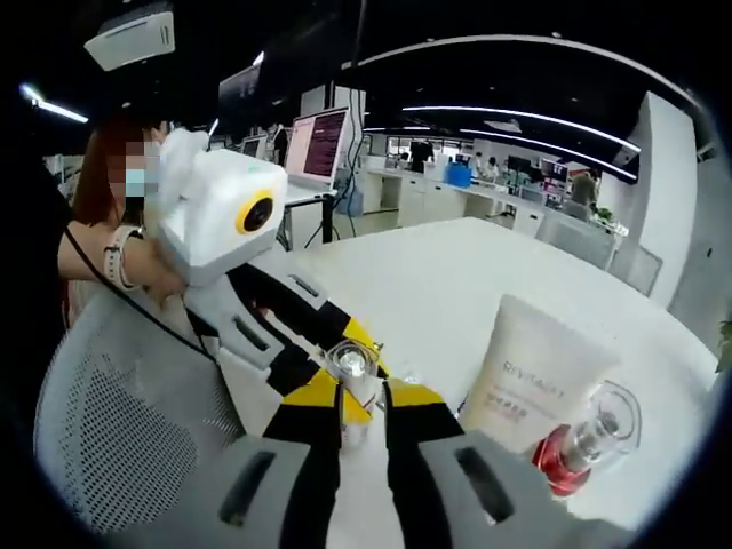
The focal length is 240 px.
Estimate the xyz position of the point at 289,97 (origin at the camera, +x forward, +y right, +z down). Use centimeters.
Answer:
(53.7, -21.3, -51.1)

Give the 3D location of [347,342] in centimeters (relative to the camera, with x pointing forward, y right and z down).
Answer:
(15.2, -1.1, 4.5)

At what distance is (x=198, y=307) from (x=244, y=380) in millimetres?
174

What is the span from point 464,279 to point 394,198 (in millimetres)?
3678

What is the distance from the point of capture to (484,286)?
18.39 inches

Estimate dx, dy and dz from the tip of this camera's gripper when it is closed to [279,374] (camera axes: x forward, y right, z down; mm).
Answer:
(-11, -57, -1)

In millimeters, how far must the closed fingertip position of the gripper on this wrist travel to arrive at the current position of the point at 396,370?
161

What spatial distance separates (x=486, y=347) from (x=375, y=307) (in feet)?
0.615

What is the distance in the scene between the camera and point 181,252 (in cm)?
9.7

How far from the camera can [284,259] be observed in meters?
0.174

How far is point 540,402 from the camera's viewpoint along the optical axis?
70mm

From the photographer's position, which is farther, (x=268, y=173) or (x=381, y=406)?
(x=381, y=406)

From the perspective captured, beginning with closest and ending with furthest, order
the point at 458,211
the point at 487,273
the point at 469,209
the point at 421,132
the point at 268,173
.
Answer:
the point at 268,173, the point at 487,273, the point at 458,211, the point at 469,209, the point at 421,132

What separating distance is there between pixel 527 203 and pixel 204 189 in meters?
3.083

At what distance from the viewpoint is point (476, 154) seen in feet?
15.889

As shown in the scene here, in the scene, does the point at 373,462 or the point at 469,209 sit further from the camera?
the point at 469,209

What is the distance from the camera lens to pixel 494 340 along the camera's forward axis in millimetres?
87

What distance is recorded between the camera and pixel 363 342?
162 mm

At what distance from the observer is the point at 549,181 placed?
3.366m

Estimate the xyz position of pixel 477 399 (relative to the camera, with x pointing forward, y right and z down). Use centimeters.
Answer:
(9.4, 5.4, 5.9)

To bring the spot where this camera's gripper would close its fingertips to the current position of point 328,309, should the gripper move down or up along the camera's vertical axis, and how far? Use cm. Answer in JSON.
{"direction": "up", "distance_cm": 3.1}

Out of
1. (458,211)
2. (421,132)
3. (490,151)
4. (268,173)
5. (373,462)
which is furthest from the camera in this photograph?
(421,132)

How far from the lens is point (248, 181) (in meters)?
0.103

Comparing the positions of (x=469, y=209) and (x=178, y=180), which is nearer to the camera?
(x=178, y=180)

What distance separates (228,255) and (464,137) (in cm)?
629.7

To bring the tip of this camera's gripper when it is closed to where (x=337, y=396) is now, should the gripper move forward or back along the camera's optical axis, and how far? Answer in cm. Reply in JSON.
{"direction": "back", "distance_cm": 3.6}

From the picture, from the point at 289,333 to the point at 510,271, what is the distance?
53.9 cm
